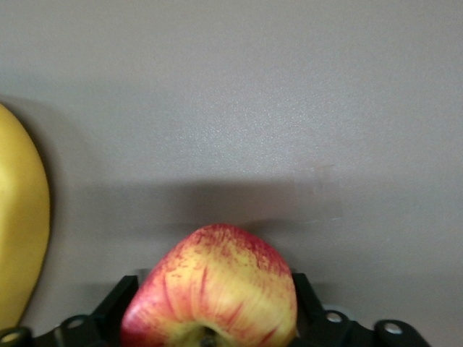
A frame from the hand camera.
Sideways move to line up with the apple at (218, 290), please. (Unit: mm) 5mm to the right.
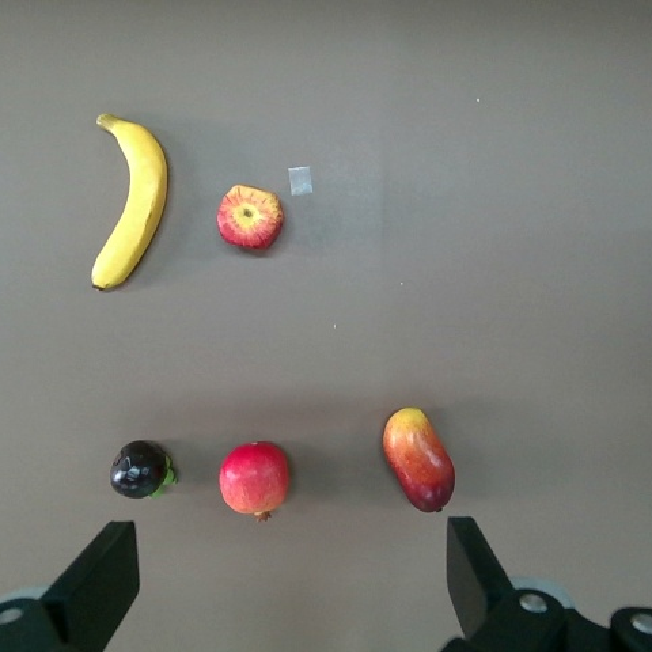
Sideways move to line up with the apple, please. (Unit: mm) 71mm to the left.
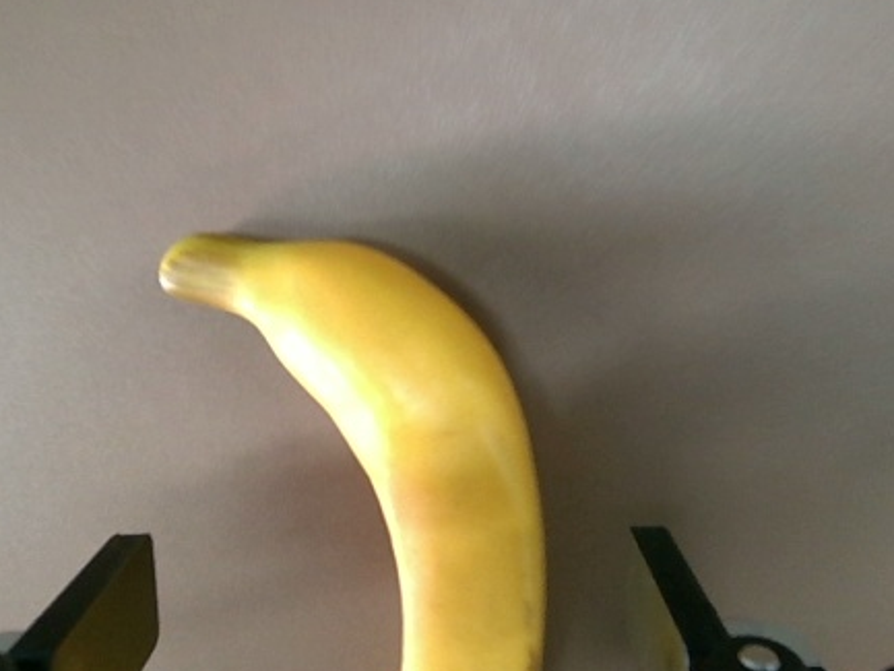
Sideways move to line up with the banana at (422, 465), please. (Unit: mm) 5mm to the right.
